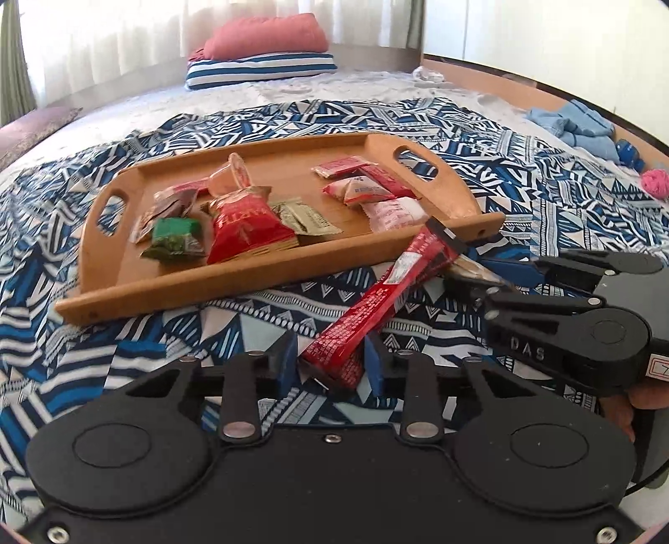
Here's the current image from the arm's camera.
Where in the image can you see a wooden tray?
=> (209, 289)
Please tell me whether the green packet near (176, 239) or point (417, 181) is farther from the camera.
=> point (417, 181)
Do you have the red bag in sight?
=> yep
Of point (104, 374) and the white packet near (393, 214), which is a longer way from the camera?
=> white packet near (393, 214)
